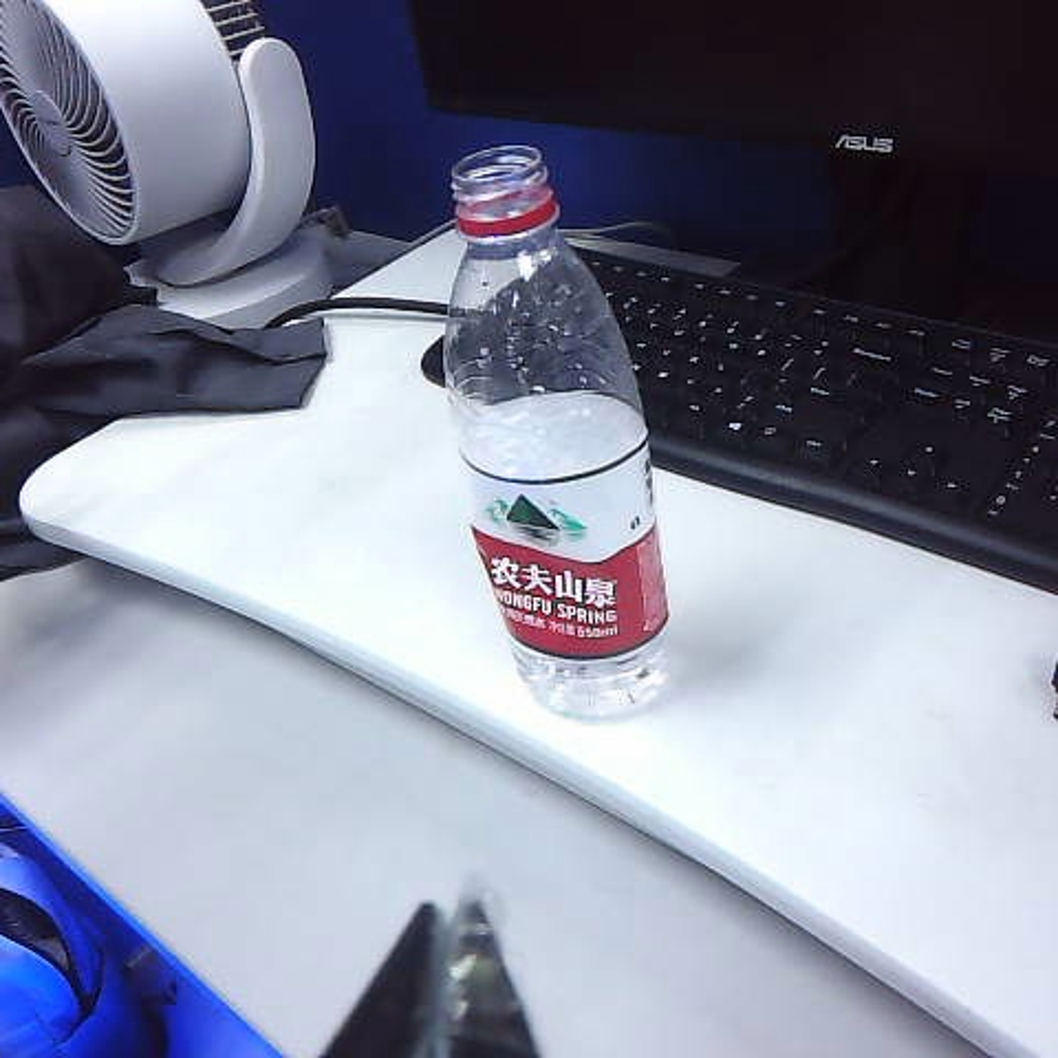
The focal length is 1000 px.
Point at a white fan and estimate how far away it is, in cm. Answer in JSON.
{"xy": [159, 115], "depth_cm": 70.3}
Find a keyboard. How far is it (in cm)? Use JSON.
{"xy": [1054, 468], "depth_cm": 47.1}
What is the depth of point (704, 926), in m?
0.379
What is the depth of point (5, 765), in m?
0.506
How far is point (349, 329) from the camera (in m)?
0.736
